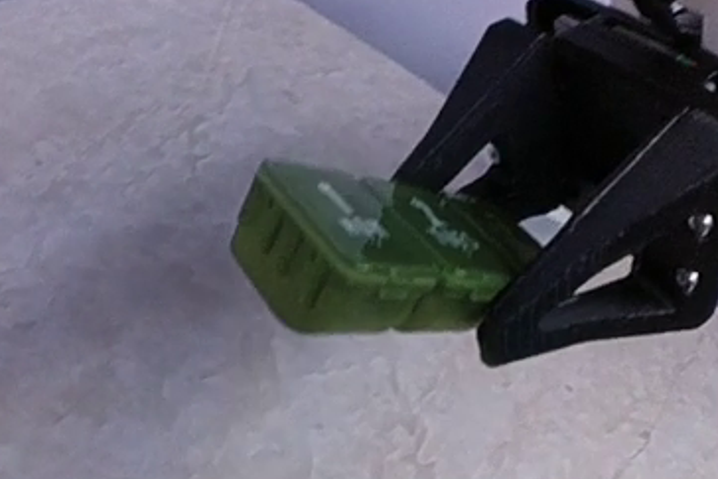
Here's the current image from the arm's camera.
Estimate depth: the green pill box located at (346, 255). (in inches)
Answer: 5.1 inches
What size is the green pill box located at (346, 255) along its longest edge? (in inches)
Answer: 2.4 inches
